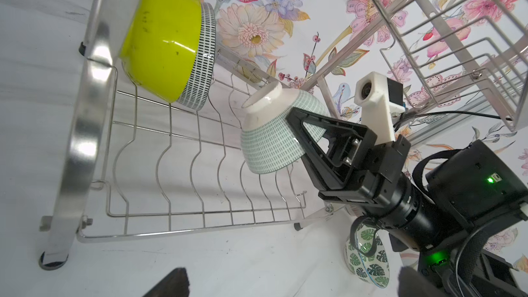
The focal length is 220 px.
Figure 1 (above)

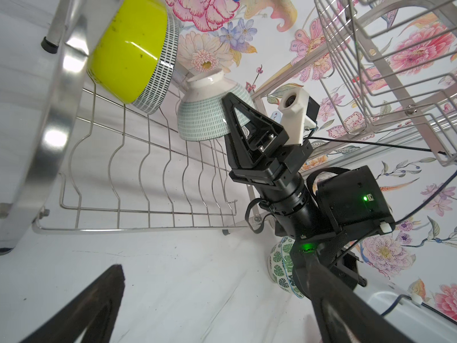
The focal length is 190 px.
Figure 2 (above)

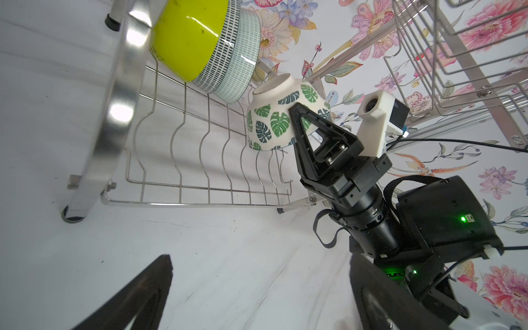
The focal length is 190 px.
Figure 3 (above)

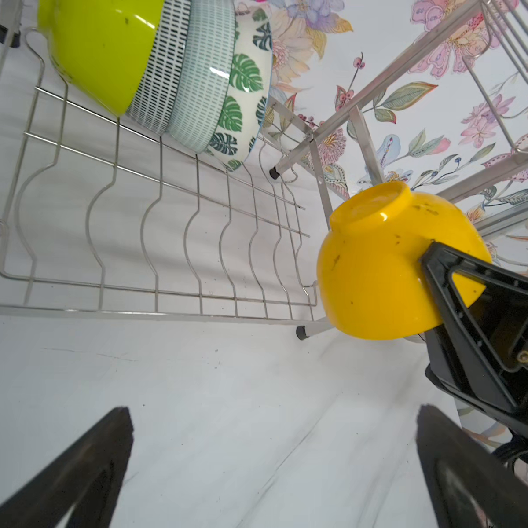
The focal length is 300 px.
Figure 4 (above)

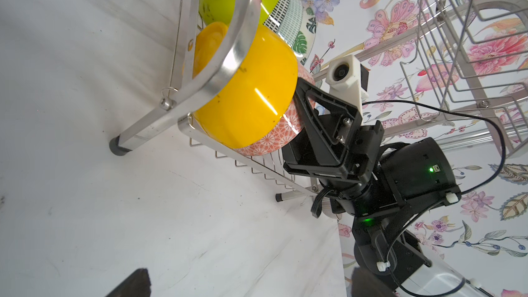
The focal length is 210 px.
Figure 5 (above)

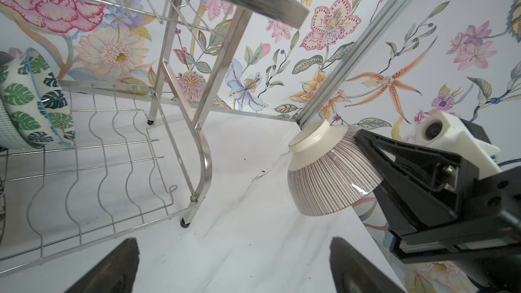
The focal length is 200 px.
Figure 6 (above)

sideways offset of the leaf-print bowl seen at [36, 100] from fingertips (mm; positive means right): -213
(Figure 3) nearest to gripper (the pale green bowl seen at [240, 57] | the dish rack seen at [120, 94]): dish rack
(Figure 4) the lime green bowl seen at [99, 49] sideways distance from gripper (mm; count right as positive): -98
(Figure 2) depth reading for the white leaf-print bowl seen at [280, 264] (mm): 422
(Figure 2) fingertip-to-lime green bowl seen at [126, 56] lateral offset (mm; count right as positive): -83
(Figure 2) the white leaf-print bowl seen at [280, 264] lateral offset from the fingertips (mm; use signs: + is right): 143
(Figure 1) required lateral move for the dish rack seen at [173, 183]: left
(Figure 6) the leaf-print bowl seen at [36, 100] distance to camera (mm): 217
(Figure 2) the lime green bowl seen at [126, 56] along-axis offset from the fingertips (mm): 145
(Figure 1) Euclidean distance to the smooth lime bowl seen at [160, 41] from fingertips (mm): 216
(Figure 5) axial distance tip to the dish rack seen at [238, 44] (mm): 76
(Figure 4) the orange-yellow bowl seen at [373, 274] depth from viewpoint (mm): 166
